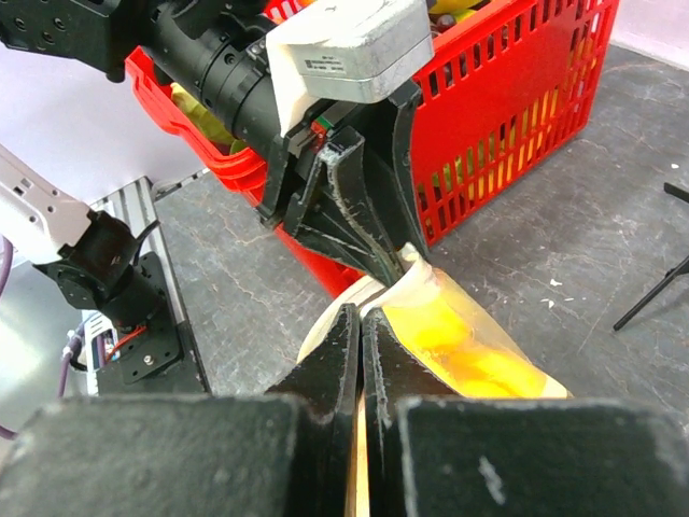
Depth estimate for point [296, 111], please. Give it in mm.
In camera coordinates, point [296, 111] has a depth of 207 mm.
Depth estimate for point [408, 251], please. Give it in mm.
In camera coordinates, point [408, 251] has a depth of 281 mm.
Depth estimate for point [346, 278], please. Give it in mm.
In camera coordinates, point [346, 278] has a depth of 458 mm.
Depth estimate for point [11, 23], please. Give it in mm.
In camera coordinates, point [11, 23] has a depth of 244 mm.
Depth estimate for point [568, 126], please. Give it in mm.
In camera coordinates, point [568, 126] has a depth of 526 mm.
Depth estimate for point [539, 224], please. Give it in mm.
In camera coordinates, point [539, 224] has a depth of 493 mm.
